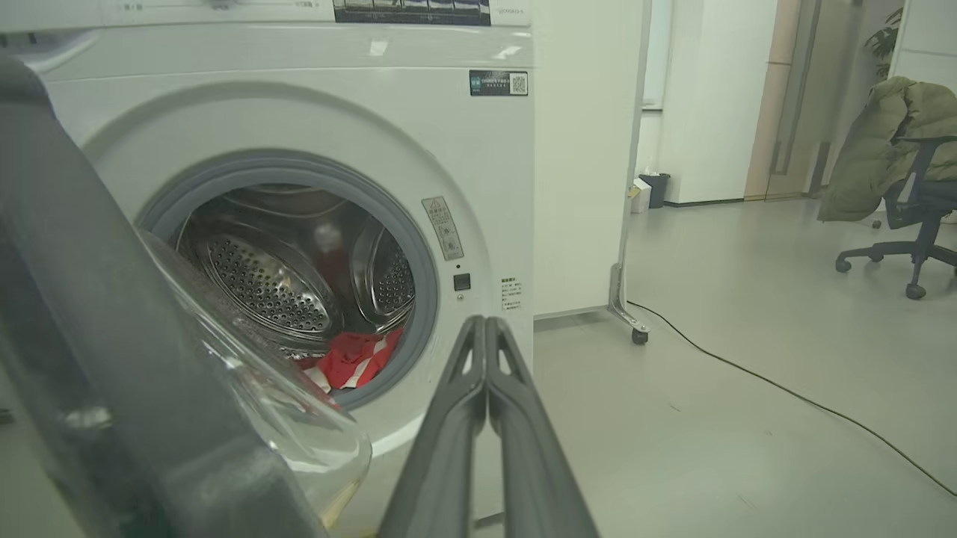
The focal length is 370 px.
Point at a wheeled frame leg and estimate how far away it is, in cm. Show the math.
Position in the image: (616, 294)
Edge pixels: (611, 278), (638, 344)
Apparent size = sqrt((638 - 611)^2 + (344 - 278)^2) = 71 px
Actual size: about 21.9 cm
Depth = focal length * actual size / apparent size = 370 * 21.9 / 71 = 114.1 cm
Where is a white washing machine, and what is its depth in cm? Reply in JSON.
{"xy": [241, 103], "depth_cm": 31.4}
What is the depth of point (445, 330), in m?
0.454
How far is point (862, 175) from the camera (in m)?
1.598
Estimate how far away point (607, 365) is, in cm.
100.8
